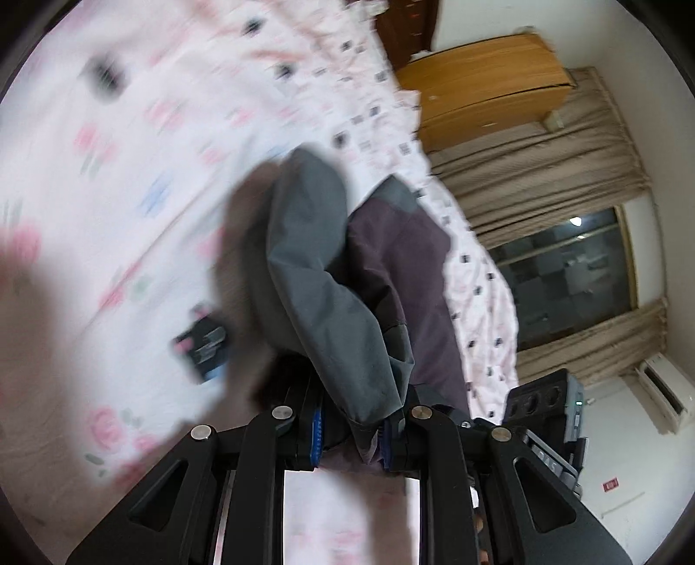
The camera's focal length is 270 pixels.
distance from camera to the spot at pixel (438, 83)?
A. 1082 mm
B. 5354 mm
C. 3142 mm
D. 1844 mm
A
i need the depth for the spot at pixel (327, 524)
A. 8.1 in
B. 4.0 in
B
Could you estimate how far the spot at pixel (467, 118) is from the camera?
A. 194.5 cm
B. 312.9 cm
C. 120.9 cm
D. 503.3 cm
C
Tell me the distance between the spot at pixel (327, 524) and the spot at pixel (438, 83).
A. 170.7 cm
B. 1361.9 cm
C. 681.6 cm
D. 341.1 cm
A
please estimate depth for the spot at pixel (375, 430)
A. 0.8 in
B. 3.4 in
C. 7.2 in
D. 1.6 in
B
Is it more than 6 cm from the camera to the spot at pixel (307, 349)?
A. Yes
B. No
A
